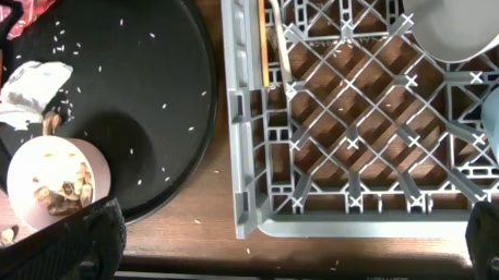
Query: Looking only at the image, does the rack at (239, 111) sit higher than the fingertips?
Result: Yes.
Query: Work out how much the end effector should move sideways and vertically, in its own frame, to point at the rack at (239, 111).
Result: Left: 5.1 cm, down: 9.2 cm.
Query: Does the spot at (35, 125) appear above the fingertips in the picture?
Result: Yes.
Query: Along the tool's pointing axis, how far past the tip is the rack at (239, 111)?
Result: 23.1 cm.
